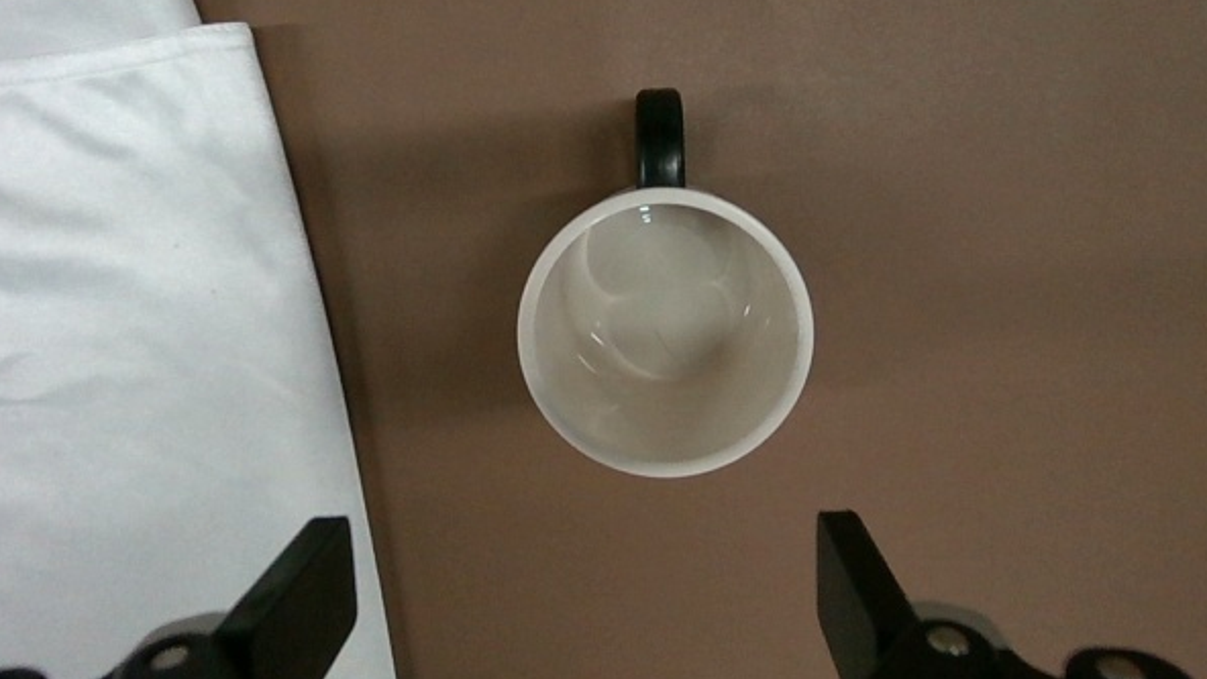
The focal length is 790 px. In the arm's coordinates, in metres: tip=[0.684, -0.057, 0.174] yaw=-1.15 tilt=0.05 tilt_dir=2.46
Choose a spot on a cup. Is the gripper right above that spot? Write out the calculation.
Cup: at (663, 321)
Spot straight below the gripper: (626, 320)
Offset right in the image ≈ 0.015 m
Offset up in the image ≈ 0.000 m
Image right, in the arm's axes = (cos(yaw), sin(yaw)) = (cos(-1.15), sin(-1.15)) = (0.408, -0.913)
Image up, in the arm's axes = (-sin(yaw), cos(yaw)) = (0.913, 0.408)
Move = offset right × image right + offset up × image up = 0.015 × (0.408, -0.913) + 0.000 × (0.913, 0.408) = (0.006, -0.014) m
New position = tip + move = (0.684, -0.057) + (0.006, -0.014) = (0.690, -0.071) m
Distance to move = √(0.006² + (-0.014)²) = 0.015 m
Lined up (within 0.02 m)? 0.015 < 0.02, so yes
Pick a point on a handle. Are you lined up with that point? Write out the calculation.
Handle: at (659, 111)
Spot straight below the gripper: (626, 320)
Offset right in the image ≈ 0.015 m
Offset up in the image ≈ 0.087 m
Image right, in the arm's axes = (cos(yaw), sin(yaw)) = (cos(-1.15), sin(-1.15)) = (0.408, -0.913)
Image up, in the arm's axes = (-sin(yaw), cos(yaw)) = (0.913, 0.408)
Move = offset right × image right + offset up × image up = 0.015 × (0.408, -0.913) + 0.087 × (0.913, 0.408) = (0.086, 0.022) m
New position = tip + move = (0.684, -0.057) + (0.086, 0.022) = (0.770, -0.035) m
Distance to move = √(0.086² + 0.022²) = 0.089 m
Lined up (within 0.02 m)? 0.089 ≥ 0.02, so no
